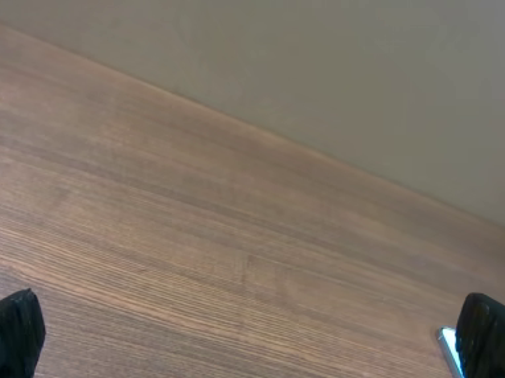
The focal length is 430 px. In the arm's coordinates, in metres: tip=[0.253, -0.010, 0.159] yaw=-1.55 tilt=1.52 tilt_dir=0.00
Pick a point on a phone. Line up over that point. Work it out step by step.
Phone: pixel (443, 335)
Where the gripper would land: below the picture
Error right in the picture ≈ 0.264 m
Error up in the picture ≈ 0.207 m
Picture right, in the arm's axes = (cos(yaw), sin(yaw)) = (cos(-1.55), sin(-1.55)) = (0.021, -1.000)
Picture up, in the arm's axes = (-sin(yaw), cos(yaw)) = (1.000, 0.021)
Move = error right · picture right + error up · picture up = 0.264 · (0.021, -1.000) + 0.207 · (1.000, 0.021) = (0.213, -0.260) m
New position = tip + move = (0.253, -0.010) + (0.213, -0.260) = (0.466, -0.270) m
Distance to move = √(0.213² + (-0.260)²) = 0.336 m
Already lined up (within 0.02 m)? 0.336 ≥ 0.02, so no
